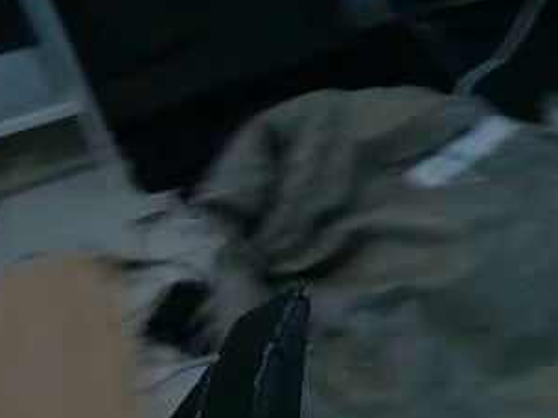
- If you measured straight from point (356,404) to point (396,334) with a ruler, what would you get?
A. 0.3 in B. 1.2 in C. 2.6 in D. 0.5 in
- C
- Which is closest to the camera between point (74,358) and point (426,153)?
A. point (74,358) B. point (426,153)
- A
- is point (319,207) nearer to camera compared to point (251,321)
A. No B. Yes
- A
- Could you estimate how far point (356,404) is from the camera?
A. 6.2 in B. 9.7 in C. 23.9 in D. 15.2 in
- C
- Please give distance of point (361,196) from point (426,153).
A. 2.0 in B. 2.9 in
- B
- Tell me how far into the scene point (361,196) sits, measured from the camera.
A. 26.7 in B. 14.7 in
- A
- Find the distance between point (396,334) and the camera.
A. 12.4 in B. 24.4 in C. 6.3 in D. 3.2 in
- B
